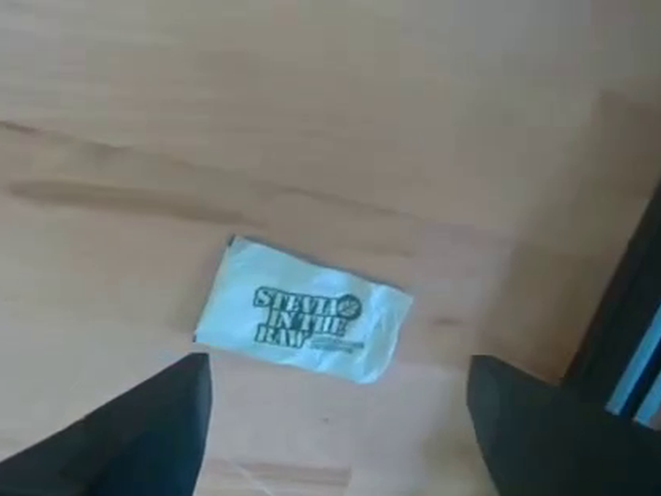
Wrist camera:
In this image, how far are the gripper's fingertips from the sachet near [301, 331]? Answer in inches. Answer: 1.6 in.
